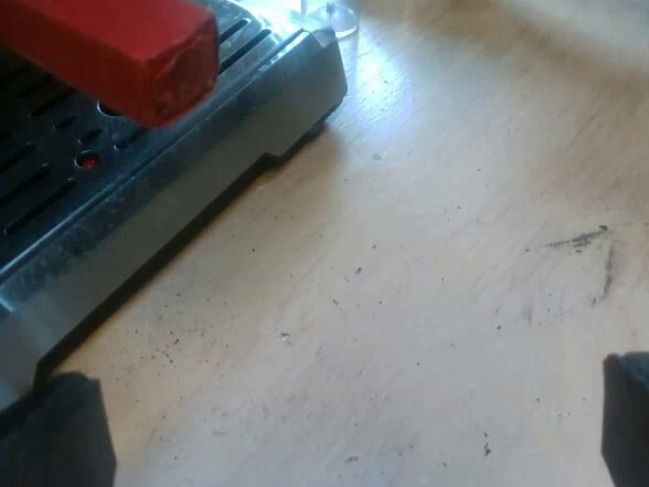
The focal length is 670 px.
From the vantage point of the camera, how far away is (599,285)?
0.335 metres

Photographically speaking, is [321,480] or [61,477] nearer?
[61,477]

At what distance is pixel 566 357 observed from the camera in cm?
30.7

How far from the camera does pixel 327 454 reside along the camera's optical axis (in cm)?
27.3

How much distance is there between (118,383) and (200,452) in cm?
4.9

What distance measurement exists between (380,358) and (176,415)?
92 millimetres

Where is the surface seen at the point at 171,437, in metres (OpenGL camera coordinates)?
(-0.063, -0.080, -0.275)

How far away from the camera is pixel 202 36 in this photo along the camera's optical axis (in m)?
0.122

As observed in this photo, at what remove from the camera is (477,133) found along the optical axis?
40.8 cm

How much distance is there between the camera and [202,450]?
27.3cm

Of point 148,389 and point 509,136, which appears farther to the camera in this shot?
point 509,136

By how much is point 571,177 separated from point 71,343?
280mm

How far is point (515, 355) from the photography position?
30.7 centimetres

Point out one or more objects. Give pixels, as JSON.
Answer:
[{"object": "measuring glass", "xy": [332, 20]}]

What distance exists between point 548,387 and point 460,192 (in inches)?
4.82

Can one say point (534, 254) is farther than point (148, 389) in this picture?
Yes

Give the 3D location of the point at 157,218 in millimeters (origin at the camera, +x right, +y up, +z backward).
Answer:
(-73, 11, -296)

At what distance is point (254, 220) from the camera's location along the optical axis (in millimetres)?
354
